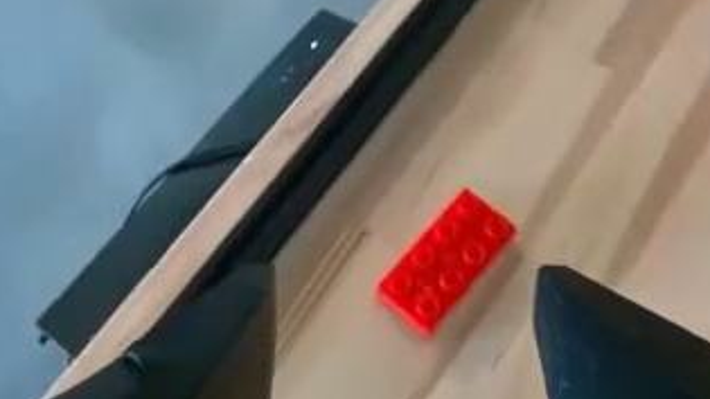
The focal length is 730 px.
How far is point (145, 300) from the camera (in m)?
0.34
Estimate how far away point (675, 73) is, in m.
0.38
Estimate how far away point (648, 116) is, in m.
0.37
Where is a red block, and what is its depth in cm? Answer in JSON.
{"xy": [424, 285], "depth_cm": 32.3}
